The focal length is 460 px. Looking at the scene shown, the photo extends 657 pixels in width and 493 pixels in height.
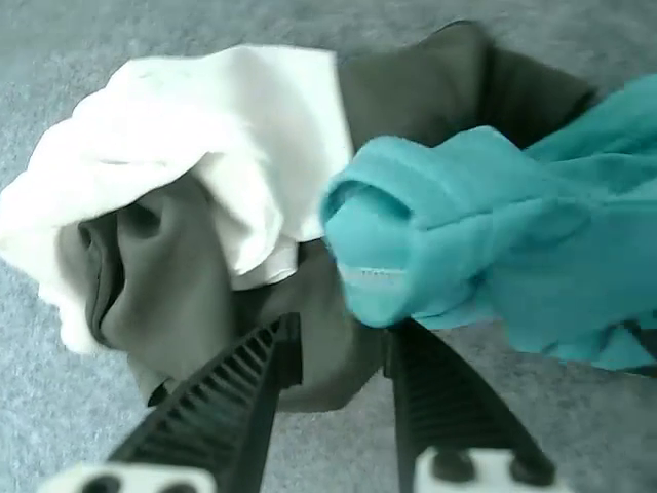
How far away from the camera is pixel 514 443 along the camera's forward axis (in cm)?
8.1

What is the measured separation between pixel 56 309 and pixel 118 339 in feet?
0.525

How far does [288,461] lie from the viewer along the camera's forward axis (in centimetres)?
25.9

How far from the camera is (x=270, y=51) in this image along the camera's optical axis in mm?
229

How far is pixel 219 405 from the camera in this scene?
0.306ft

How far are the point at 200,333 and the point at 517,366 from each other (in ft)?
0.489

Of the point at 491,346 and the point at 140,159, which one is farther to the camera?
the point at 491,346

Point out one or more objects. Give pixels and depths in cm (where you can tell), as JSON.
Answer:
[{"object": "white shirt", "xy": [225, 135], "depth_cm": 18.5}, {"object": "dark grey shirt", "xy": [163, 298], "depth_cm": 19.3}, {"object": "teal shirt", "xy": [391, 258]}]

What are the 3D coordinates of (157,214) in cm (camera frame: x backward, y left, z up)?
(-19.6, 7.2, 1.4)

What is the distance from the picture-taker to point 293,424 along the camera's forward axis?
26.0 cm

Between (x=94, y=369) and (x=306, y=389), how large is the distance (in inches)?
7.77

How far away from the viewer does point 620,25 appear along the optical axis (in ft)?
0.729

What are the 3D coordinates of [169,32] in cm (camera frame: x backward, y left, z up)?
(-32.0, 10.8, 14.8)

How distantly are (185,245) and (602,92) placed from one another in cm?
20.6

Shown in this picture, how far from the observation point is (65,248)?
0.209 metres

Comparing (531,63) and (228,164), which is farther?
(531,63)

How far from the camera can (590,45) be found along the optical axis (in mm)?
226

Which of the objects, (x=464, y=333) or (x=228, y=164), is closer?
(x=228, y=164)
